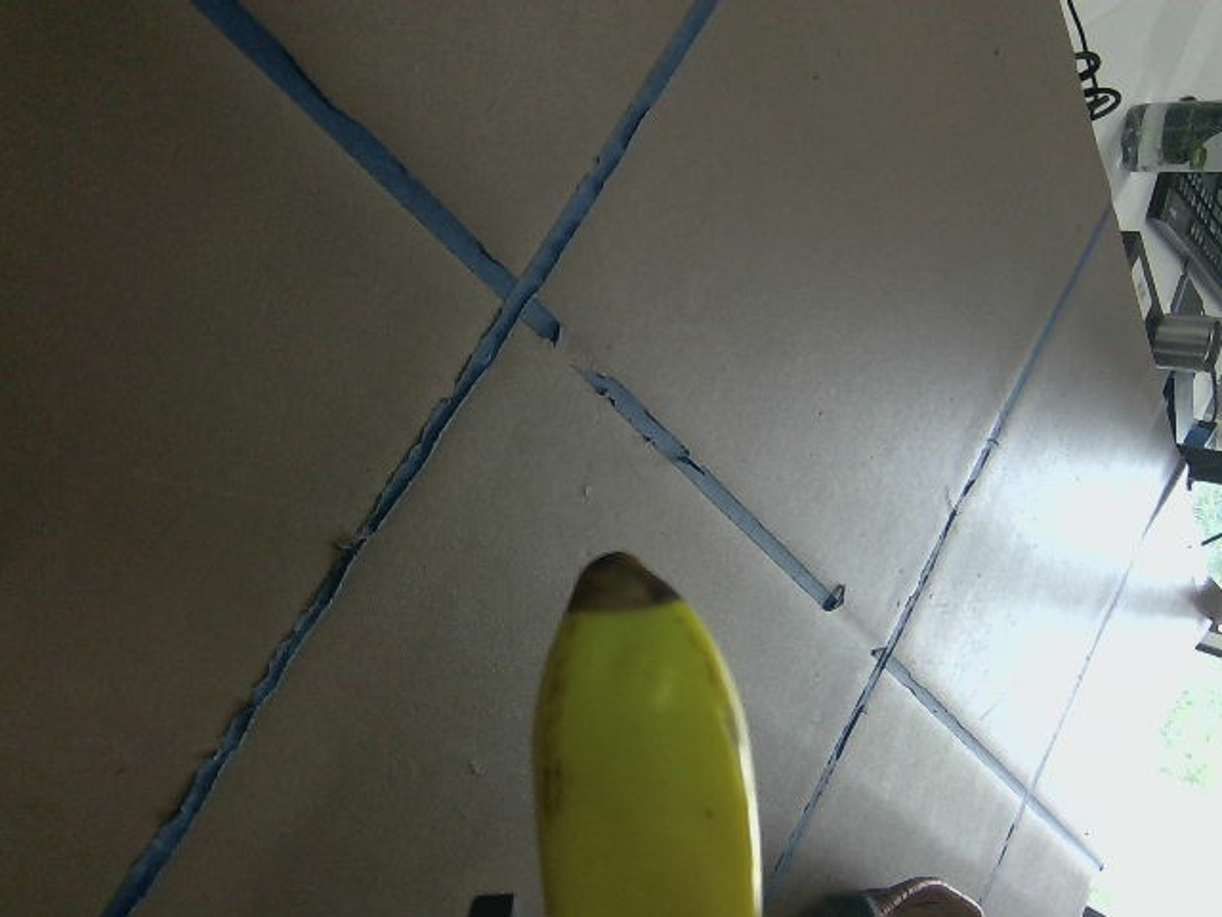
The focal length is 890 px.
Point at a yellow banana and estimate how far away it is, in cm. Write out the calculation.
Pixel: (642, 753)
Edge pixels: (535, 735), (745, 735)
Span in pixels = 745 − 535 = 210 px
Actual span ≈ 3.5 cm
Distance from the camera = focal length × actual span ÷ span in pixels = 890 × 3.5 ÷ 210 = 14.8 cm
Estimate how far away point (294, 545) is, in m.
0.298
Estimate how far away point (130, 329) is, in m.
0.250
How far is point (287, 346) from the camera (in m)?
0.281
